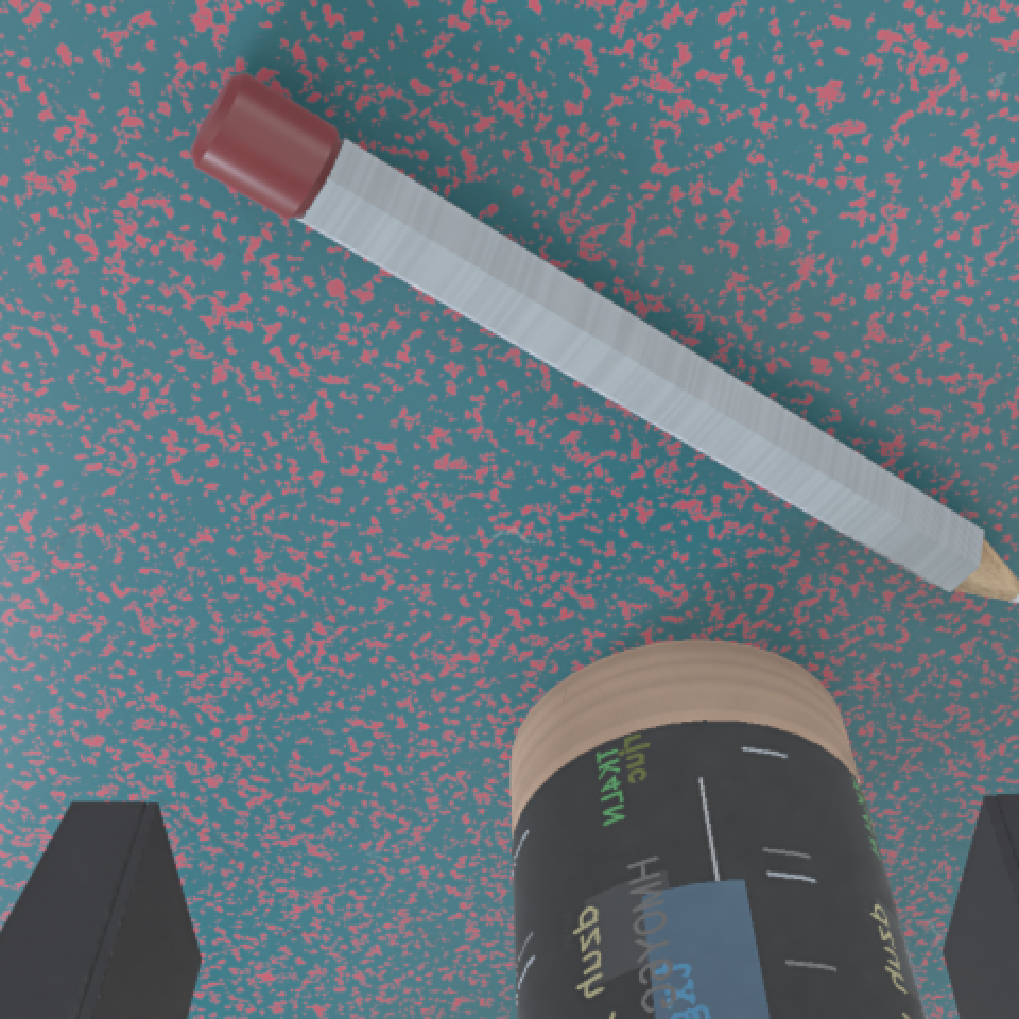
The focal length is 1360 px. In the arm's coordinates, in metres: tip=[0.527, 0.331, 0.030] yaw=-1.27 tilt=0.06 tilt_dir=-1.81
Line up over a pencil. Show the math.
Pencil: at (580, 332)
Where the gripper would land: (539, 381)
Gap right in the image: about 0.004 m
Gap up in the image: about 0.013 m
Image right, in the arm's axes = (cos(yaw), sin(yaw)) = (cos(-1.27), sin(-1.27)) = (0.296, -0.955)
Image up, in the arm's axes = (-sin(yaw), cos(yaw)) = (0.955, 0.296)
Move = gap right * image right + gap up * image up = 0.004 * (0.296, -0.955) + 0.013 * (0.955, 0.296) = (0.014, 0.000) m
New position = tip + move = (0.527, 0.331) + (0.014, 0.000) = (0.541, 0.331) m
Length of the move = sqrt(0.014^2 + 0.000^2) = 0.014 m
Already lined up (within 0.02 m)? 0.014 < 0.02, so yes
